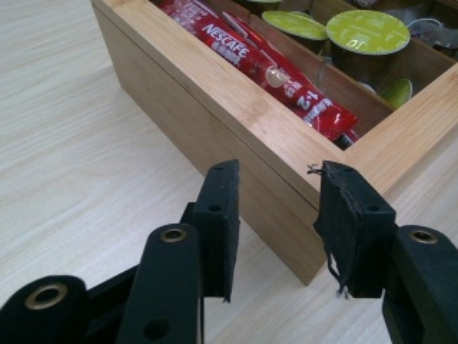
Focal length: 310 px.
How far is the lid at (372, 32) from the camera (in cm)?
20.3
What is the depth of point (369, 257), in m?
0.076
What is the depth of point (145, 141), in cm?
24.2
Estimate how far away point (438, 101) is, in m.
0.154
